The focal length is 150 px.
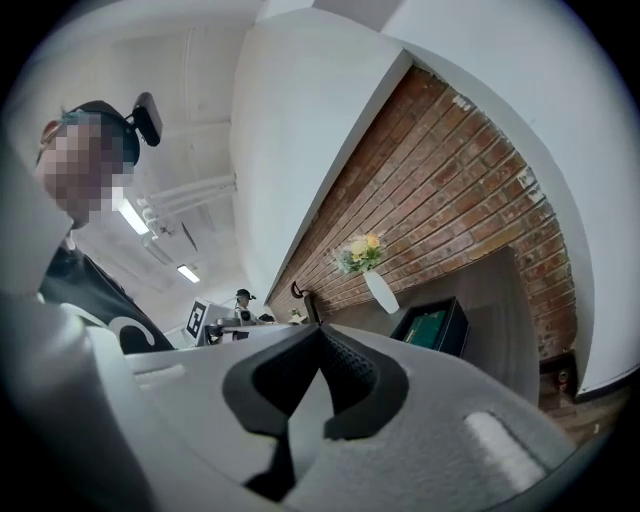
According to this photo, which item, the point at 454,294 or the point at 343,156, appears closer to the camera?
the point at 454,294

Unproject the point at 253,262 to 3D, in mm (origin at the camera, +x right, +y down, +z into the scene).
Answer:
(-1238, 192, 2667)

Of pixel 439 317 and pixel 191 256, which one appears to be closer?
pixel 439 317

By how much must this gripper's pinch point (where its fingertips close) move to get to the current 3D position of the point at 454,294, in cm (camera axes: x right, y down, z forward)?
(42.7, 8.0, 26.7)

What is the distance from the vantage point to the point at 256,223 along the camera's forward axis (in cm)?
166.3

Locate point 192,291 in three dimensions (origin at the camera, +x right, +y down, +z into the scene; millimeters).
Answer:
(-3694, 1139, 3540)

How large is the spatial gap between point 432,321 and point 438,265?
0.40 metres

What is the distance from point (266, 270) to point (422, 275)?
1.97 m

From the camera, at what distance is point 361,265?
1.891 ft

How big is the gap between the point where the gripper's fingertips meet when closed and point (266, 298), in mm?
3532

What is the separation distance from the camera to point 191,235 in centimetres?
243.6

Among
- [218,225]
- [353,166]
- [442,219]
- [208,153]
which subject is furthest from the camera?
[218,225]

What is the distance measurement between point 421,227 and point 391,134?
0.39 m

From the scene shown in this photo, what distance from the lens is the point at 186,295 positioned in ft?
11.15

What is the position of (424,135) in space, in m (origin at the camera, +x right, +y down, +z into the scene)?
(0.361, -0.405, 0.384)

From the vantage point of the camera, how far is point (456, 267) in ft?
1.55

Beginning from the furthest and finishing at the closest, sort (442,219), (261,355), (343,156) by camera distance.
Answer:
(343,156), (442,219), (261,355)

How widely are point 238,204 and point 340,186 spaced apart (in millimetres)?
1895

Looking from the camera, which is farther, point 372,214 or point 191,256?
point 191,256

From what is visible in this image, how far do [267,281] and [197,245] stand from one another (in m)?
1.94

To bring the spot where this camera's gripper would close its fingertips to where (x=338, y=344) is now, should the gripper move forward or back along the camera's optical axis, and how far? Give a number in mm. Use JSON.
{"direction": "back", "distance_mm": 25}

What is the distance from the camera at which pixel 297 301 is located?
6.551ft

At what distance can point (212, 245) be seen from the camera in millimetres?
3069

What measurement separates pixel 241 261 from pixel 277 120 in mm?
4055

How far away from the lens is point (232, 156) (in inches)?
61.98

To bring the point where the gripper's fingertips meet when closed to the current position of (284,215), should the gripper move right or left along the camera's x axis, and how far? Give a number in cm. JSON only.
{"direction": "left", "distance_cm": 25.4}

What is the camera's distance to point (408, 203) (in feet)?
1.77
